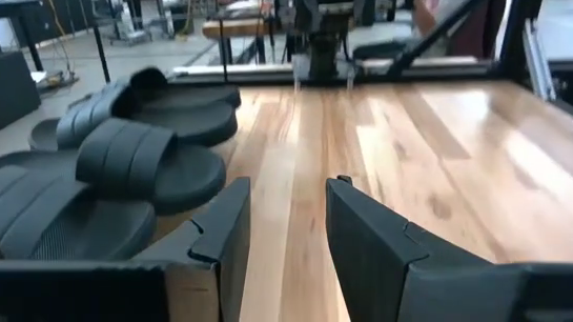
**Check whether the width of the wide strap seen at (123, 149) is under 35 millimetres.**
No.

**How far off is the slide seen at (188, 109) from whoever took this picture? Write numbers in words.**
Four hundred fifty-three millimetres.

